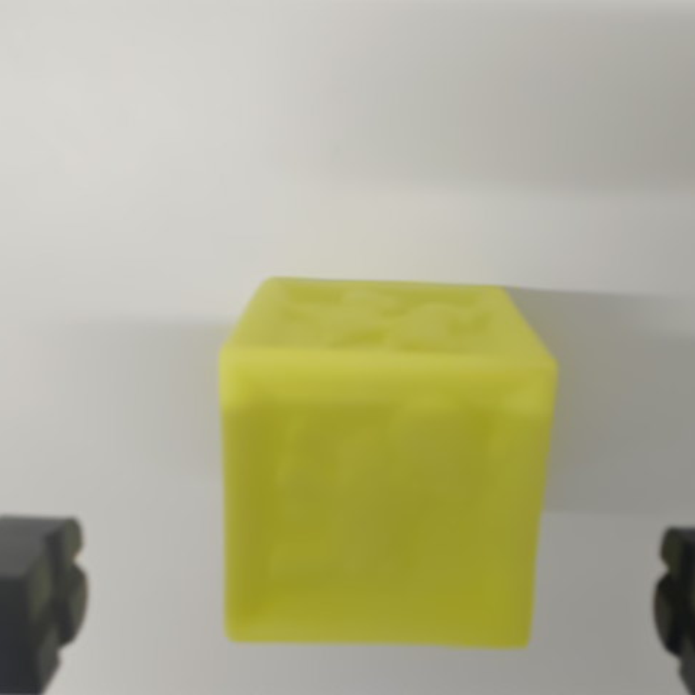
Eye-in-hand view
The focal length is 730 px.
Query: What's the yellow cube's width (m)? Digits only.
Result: 0.052
